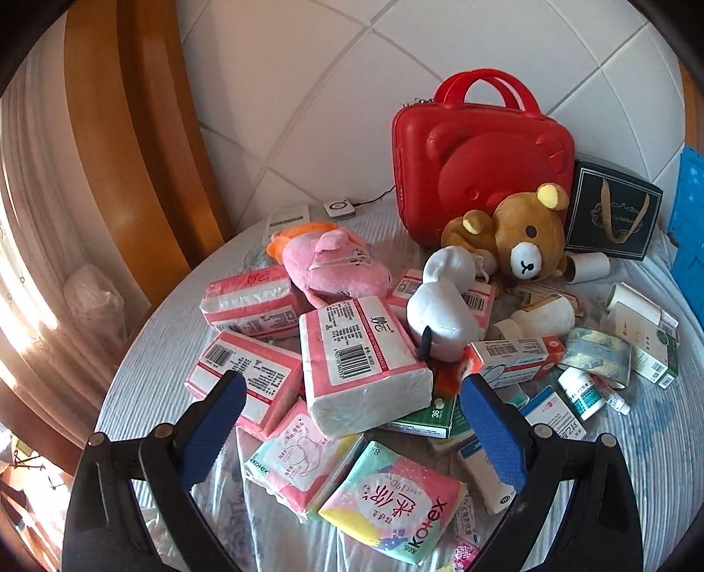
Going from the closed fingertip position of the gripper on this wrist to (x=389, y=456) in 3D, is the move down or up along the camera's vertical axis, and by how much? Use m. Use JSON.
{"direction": "down", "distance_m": 0.081}

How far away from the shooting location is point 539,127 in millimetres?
252

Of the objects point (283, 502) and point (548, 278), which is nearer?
point (283, 502)

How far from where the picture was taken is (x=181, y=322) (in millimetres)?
393

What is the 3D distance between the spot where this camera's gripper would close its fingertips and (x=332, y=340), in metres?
0.086

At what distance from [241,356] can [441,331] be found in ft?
0.625

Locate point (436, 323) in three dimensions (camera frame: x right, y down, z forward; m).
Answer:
(0.066, 0.019, 0.198)

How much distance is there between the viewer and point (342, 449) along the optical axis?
0.181 meters

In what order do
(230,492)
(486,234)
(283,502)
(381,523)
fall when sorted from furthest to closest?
(486,234), (230,492), (283,502), (381,523)

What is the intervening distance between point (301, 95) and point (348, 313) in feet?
1.719

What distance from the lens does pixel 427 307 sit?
20.7 cm

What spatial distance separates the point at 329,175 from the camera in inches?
23.62

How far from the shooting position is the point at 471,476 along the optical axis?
0.172m

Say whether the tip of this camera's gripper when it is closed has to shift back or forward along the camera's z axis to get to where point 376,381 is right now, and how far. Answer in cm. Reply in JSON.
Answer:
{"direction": "forward", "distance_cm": 3.9}

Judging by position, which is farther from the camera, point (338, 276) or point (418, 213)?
point (418, 213)

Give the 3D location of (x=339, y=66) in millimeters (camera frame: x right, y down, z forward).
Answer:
(-21, -491, 416)

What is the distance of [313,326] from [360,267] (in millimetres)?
78

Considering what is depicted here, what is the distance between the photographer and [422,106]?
294 millimetres

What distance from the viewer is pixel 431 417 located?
0.628ft

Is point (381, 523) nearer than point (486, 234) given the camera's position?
Yes

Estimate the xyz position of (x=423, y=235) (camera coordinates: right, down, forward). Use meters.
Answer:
(0.115, -0.097, 0.401)

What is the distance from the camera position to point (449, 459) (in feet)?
0.632

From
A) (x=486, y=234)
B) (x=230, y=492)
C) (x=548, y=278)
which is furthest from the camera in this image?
(x=548, y=278)

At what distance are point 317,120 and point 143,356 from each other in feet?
1.921

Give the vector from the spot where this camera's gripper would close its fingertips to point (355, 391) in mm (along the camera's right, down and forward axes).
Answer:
(4, 26, 38)

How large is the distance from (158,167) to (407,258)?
61.8 centimetres

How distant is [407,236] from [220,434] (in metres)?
0.458
